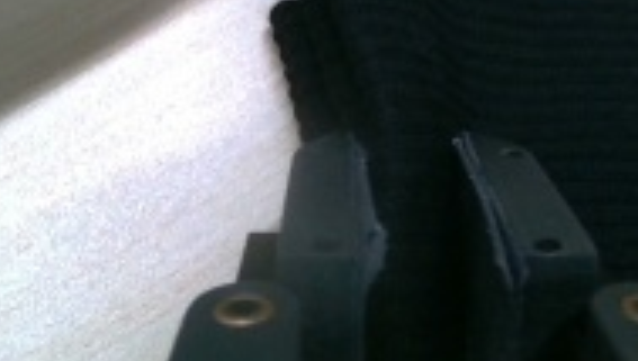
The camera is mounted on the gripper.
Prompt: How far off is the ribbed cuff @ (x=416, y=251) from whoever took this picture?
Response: About 9.4 centimetres

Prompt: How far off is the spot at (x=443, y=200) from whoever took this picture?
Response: About 9.7 centimetres

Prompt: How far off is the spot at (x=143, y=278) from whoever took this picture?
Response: About 10.8 centimetres

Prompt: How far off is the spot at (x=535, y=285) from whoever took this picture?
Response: About 7.2 centimetres

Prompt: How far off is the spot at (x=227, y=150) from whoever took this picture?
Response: About 11.5 centimetres

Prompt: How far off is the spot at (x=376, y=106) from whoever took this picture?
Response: About 9.7 centimetres

